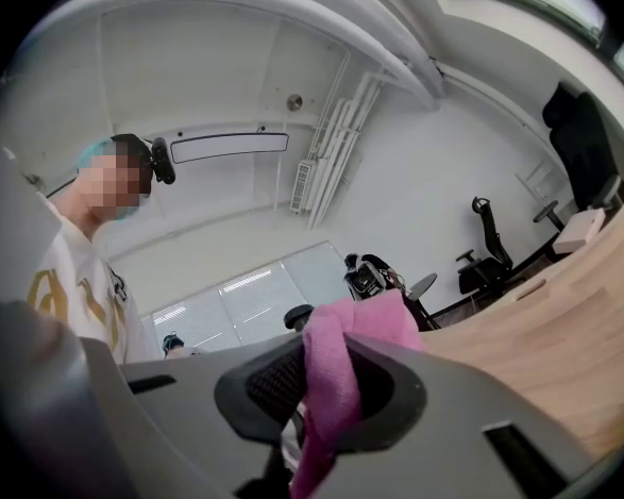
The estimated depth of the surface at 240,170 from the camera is 2.28 meters.
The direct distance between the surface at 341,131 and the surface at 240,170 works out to 1.60 meters.
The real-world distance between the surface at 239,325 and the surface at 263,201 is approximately 2.19 meters.
